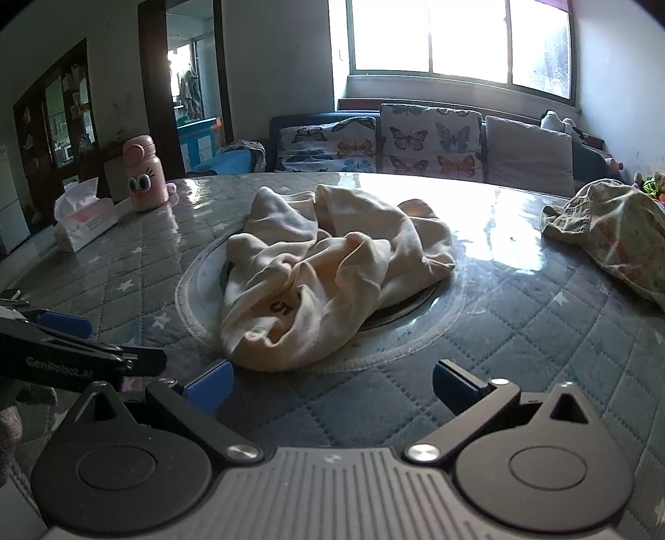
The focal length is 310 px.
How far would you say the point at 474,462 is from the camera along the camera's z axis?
0.162ft

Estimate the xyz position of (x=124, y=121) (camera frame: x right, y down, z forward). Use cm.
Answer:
(-191.7, -154.0, 205.7)

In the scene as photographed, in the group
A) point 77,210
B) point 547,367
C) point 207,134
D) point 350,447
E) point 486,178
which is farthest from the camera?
point 207,134

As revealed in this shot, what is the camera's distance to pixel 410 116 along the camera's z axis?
154.0 centimetres

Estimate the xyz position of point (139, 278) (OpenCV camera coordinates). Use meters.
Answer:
(-0.233, -0.011, 0.321)

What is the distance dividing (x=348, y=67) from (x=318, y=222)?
256.8cm

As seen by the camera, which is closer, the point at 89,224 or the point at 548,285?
the point at 548,285

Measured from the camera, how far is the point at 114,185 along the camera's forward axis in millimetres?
2423

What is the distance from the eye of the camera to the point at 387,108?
158.6 cm

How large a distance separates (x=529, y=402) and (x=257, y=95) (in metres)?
2.31

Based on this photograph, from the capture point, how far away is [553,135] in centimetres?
134.7

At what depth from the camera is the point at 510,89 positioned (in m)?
1.89

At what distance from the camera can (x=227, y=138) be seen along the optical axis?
2.06m

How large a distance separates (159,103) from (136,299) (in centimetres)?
271.4

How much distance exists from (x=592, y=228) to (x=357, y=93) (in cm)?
243.6

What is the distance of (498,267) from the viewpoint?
0.30 meters

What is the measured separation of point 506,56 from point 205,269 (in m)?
2.95

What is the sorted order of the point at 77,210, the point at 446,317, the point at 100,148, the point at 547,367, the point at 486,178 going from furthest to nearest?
the point at 100,148 > the point at 486,178 > the point at 77,210 > the point at 446,317 > the point at 547,367

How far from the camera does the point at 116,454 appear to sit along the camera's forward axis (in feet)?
0.15

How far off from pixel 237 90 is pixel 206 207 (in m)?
1.91

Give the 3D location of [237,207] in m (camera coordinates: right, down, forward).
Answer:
(-0.156, -0.132, 0.481)

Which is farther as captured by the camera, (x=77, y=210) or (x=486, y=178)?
(x=486, y=178)

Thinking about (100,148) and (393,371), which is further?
(100,148)
